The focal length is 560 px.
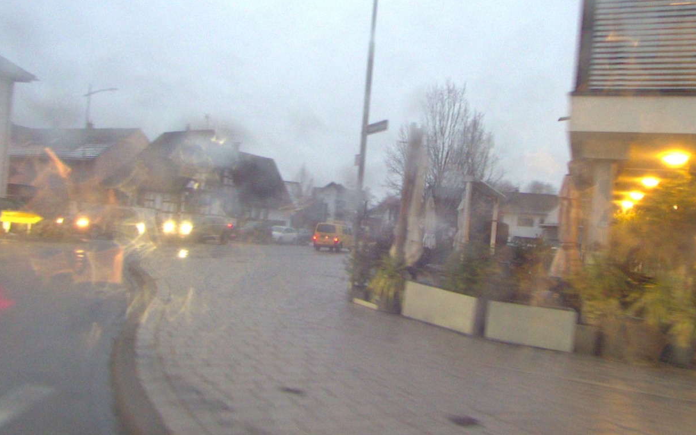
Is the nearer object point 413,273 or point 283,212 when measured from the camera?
point 413,273

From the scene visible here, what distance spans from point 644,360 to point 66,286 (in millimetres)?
8509

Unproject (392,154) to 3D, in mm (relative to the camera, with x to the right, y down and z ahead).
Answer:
(2151, -2910, 27037)

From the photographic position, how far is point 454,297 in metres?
8.29

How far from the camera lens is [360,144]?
1045 centimetres

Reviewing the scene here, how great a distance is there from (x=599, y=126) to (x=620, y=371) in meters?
3.04

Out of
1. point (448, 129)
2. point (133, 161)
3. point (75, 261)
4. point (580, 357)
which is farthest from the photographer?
point (133, 161)

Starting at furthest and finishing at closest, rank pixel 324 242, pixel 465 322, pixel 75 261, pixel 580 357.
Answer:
pixel 324 242
pixel 75 261
pixel 465 322
pixel 580 357

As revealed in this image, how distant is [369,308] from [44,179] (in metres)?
56.2

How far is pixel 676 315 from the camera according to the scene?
6662mm

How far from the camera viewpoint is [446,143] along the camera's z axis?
27.2 m

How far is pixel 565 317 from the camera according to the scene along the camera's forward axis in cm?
775

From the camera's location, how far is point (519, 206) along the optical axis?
256 feet

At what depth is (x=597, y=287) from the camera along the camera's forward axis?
7.58 meters

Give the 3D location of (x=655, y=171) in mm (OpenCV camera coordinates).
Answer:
(5569, -806, 10031)

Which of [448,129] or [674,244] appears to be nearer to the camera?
[674,244]

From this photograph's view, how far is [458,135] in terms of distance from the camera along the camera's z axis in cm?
2710

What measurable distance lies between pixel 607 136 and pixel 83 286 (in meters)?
8.25

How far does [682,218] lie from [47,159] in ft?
194

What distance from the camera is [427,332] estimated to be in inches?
309

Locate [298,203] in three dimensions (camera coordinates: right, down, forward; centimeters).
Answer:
(-457, -122, 5229)

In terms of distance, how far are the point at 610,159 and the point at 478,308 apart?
274 centimetres

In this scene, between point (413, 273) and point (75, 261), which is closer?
point (413, 273)
